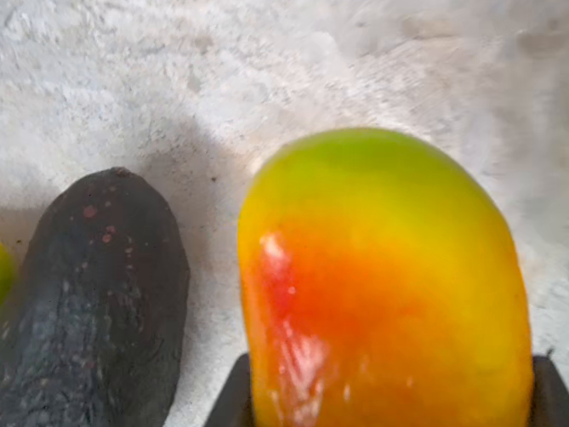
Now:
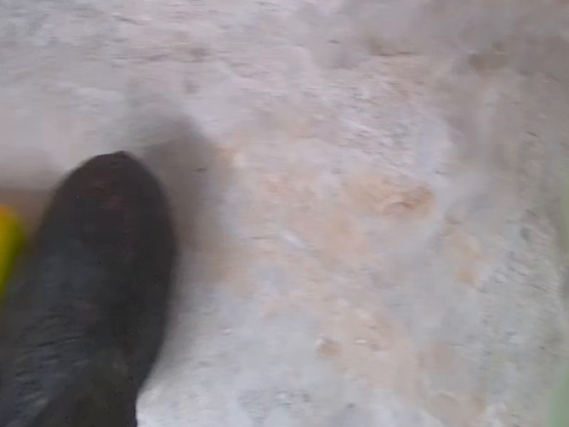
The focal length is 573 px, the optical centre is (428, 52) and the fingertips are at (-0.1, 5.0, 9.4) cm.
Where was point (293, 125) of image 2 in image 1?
[316, 124]
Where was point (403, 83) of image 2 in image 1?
[443, 71]
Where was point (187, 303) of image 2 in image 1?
[205, 331]
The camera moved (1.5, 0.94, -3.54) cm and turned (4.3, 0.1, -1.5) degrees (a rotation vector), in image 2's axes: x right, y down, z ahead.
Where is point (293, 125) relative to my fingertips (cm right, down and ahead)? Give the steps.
In image 1: (316, 124)
Lens distortion: small
Without the rotation = (316, 124) rotated by (-4.3, -0.1, 1.5) degrees = (311, 165)
Shift in y = 165 - 125 = 40 px
Pixels from centre = 165 - 52 = 113 px
Depth = (focal length * move down - pixels from centre * move ahead) / shift = (573 * 0.94 - 113 * (-3.54)) / 40 = (538.62 - (-400.02)) / 40 = 938.64 / 40 = 23.5 cm
Right of the camera ~ -5.6 cm
Down from the camera ~ 2.8 cm
Offset = (right, down, depth) - fingertips = (-5.6, 2.8, 23.5) - (-0.1, 5.0, 9.4) = (-5.5, -2.2, 14.1) cm
If I closed now, would that point be between the fingertips? no
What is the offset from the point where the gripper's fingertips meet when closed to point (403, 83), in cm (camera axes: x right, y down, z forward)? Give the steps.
In image 1: (443, 71)
Lens distortion: small
Without the rotation = (443, 71) rotated by (-4.3, -0.1, 1.5) degrees = (441, 115)
Shift in x = 441 - 403 = 38 px
Pixels from centre = 441 - 428 = 13 px
Depth = (focal length * move right - pixels from centre * move ahead) / shift = (573 * 1.5 - 13 * (-3.54)) / 38 = (859.5 - (-46.02)) / 38 = 905.52 / 38 = 23.8 cm
Right of the camera = (x - centre x) * depth / focal length = (403 - 428) * 23.8 / 573 = -1.0 cm
Down from the camera = (y - centre y) * depth / focal length = (83 - 52) * 23.8 / 573 = 1.3 cm
Offset = (right, down, depth) - fingertips = (-1.0, 1.3, 23.8) - (-0.1, 5.0, 9.4) = (-0.9, -3.7, 14.4) cm
If I closed now, would that point be between the fingertips? no
